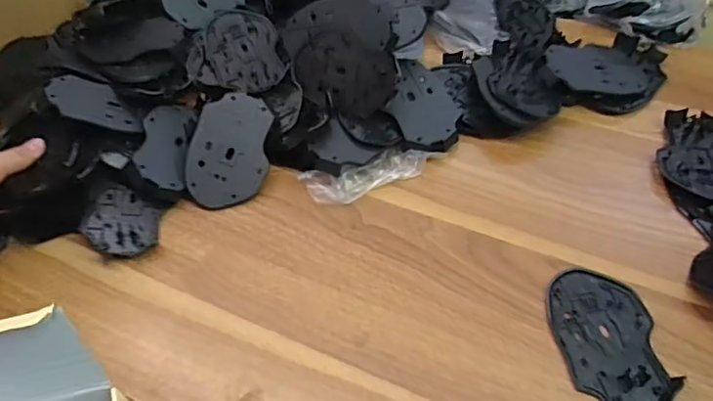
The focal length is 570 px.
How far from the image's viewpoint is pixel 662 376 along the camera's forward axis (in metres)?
0.407

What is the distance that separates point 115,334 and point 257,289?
11.7 centimetres

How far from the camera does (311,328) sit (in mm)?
452

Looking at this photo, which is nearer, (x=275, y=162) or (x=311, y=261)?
(x=311, y=261)

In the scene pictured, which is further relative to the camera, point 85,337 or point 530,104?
point 530,104

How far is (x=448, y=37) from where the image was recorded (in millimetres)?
662

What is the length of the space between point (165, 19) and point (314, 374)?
1.445 feet

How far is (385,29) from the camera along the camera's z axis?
556mm

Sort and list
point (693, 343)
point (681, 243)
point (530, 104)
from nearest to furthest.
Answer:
point (693, 343)
point (681, 243)
point (530, 104)

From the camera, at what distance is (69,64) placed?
59.9 cm

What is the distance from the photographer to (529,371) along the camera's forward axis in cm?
41.8

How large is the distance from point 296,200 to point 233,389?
0.177 metres

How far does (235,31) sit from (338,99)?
0.146 metres

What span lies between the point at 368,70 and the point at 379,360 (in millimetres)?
274

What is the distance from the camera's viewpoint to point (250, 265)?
492mm

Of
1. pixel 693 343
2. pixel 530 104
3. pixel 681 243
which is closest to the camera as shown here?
pixel 693 343

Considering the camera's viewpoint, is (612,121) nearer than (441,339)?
No

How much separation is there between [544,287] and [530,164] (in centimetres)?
13.7

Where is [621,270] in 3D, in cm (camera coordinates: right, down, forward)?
(21.9, 5.8, 47.4)

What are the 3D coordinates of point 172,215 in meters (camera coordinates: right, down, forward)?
(-0.169, 0.014, 0.529)

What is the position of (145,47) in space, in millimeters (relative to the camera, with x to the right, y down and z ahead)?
(-224, -162, 609)

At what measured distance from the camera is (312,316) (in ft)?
1.503

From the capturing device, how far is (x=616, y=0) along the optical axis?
64.8 cm
